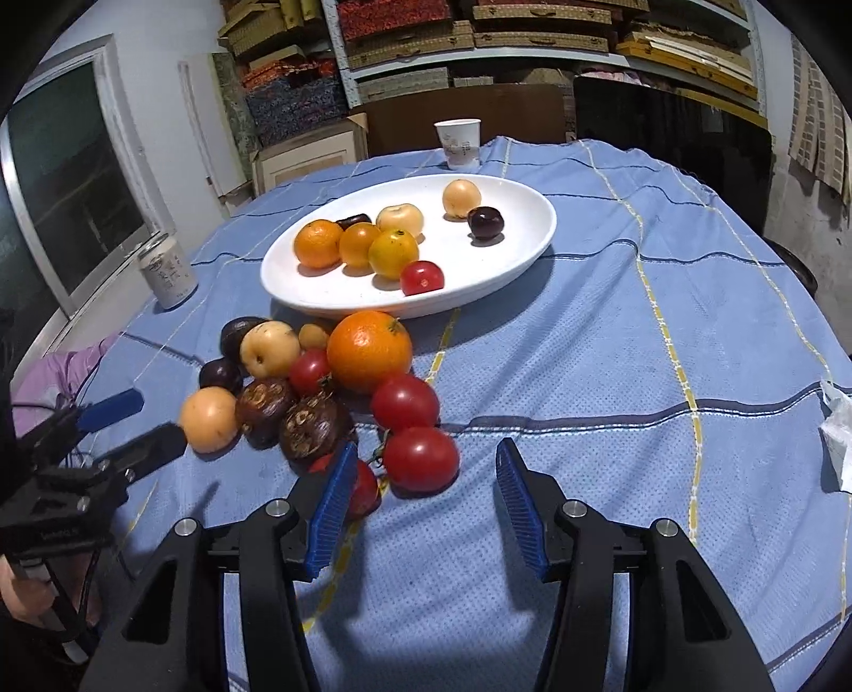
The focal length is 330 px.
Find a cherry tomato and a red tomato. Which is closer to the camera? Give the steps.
Cherry tomato: at (421, 277), depth: about 19.6 cm
Red tomato: at (421, 457), depth: about 12.6 cm
Compare the depths: 12.6 < 19.6
Answer: red tomato
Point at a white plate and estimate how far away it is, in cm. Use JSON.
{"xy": [279, 268], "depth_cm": 25.8}
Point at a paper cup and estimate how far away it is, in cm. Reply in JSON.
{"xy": [459, 136], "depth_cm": 41.7}
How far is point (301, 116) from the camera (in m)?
1.177
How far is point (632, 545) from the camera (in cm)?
6.3
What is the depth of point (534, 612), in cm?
9.1
